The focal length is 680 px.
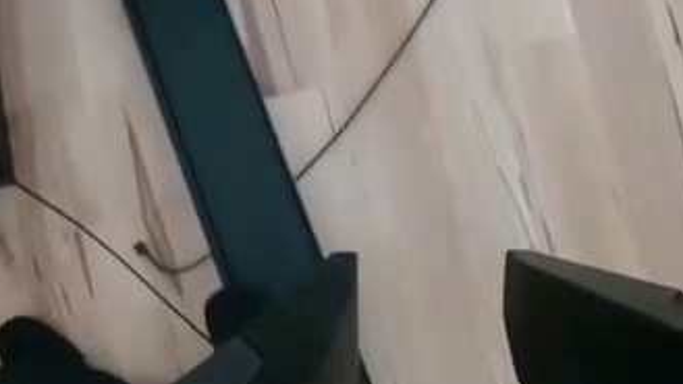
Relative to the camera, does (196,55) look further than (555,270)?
Yes

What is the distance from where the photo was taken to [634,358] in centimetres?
6.9

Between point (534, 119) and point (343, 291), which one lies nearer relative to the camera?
point (343, 291)

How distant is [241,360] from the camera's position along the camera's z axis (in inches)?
2.73

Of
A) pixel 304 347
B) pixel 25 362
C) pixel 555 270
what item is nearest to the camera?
pixel 304 347

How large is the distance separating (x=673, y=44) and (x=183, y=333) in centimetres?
30.4

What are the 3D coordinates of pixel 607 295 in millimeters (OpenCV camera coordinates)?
(31, 12, 77)

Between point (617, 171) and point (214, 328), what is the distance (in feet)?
0.74

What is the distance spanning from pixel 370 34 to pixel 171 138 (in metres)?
0.12

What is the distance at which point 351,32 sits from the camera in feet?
1.18

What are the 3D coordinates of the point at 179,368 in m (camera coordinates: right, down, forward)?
(-0.081, 0.088, 0.344)

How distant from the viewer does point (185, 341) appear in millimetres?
345

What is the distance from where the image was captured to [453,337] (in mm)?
345

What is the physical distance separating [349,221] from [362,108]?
60 millimetres

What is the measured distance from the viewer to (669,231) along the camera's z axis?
0.35 metres

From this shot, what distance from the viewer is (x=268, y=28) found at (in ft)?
1.18

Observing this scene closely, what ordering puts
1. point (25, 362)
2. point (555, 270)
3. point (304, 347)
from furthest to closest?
point (25, 362) > point (555, 270) > point (304, 347)

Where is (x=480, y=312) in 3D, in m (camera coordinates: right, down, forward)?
(0.072, 0.062, 0.346)

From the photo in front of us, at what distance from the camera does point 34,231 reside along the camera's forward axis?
0.35m

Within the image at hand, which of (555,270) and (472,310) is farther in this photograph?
(472,310)

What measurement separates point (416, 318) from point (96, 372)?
16.2 centimetres

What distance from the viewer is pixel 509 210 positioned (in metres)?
0.35

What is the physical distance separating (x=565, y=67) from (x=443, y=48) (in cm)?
6.8
